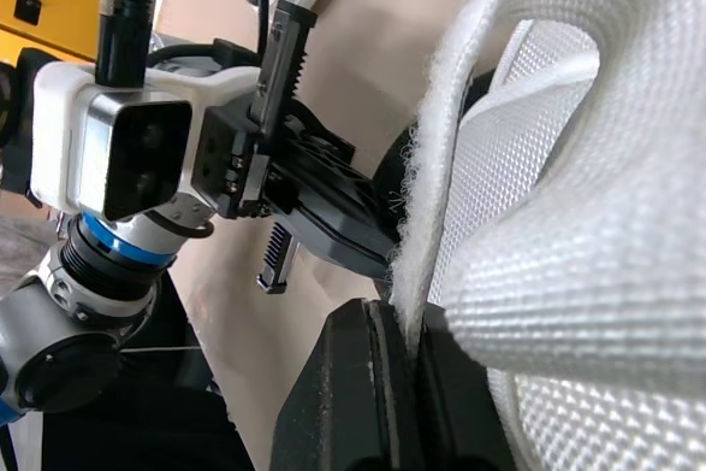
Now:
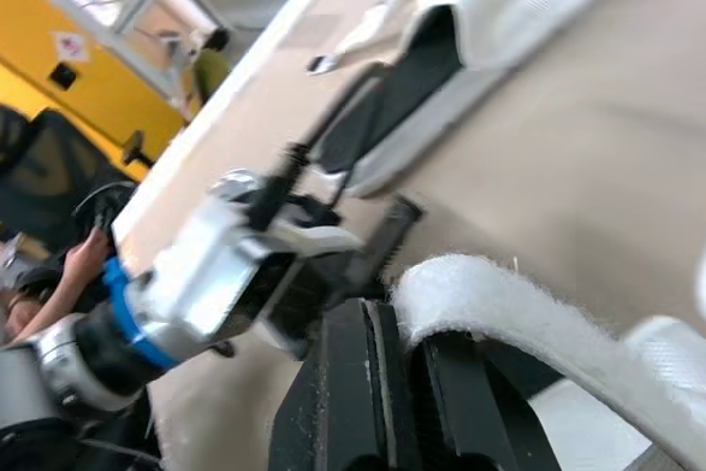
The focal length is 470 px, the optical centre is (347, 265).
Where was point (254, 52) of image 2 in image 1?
out of view
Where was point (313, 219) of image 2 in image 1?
[223, 66]
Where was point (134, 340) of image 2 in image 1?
[114, 247]
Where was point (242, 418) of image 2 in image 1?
[245, 290]
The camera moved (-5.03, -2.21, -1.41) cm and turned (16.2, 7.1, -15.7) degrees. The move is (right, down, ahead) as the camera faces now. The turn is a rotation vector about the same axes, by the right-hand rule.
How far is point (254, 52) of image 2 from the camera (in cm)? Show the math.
In image 1: out of view, so can't triangulate
Depth by eye: about 74.6 cm
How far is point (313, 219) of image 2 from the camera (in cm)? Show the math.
In image 1: (223, 66)
Lens distortion: small
With the camera's turn undone = (223, 66) rotated by (-16.2, -7.1, 15.7) degrees = (211, 172)
Shift in x = 211 - 313 = -102 px
Pixels from centre = 211 - 347 = -136 px
Depth = (focal length * move right - pixels from centre * move ahead) / shift = (470 * (-5.03) - (-136) * (-1.41)) / (-102) = (-2364.1 - 191.76) / (-102) = -2555.86 / (-102) = 25.1 cm
